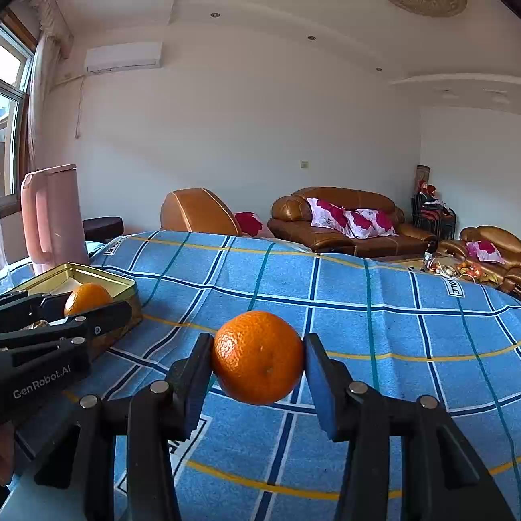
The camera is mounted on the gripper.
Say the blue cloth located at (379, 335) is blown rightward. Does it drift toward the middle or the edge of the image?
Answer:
the edge
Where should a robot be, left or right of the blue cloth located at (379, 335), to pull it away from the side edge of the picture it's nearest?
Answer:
left
